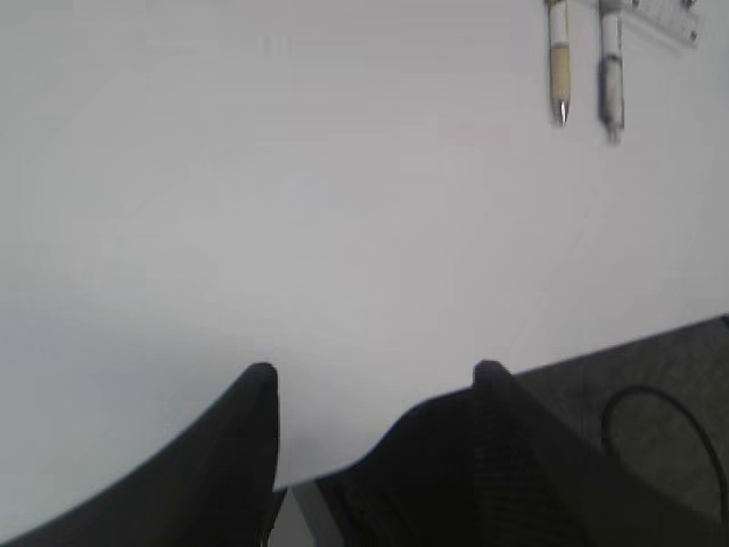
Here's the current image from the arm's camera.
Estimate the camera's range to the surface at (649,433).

around 1.198 m

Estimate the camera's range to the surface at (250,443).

around 0.095 m

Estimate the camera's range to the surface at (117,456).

around 0.286 m

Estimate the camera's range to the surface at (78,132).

around 0.299 m

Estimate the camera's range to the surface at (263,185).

around 0.319 m

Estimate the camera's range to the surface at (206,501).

around 0.072 m

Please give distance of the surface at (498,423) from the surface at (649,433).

around 1.291 m

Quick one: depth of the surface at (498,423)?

around 0.098 m

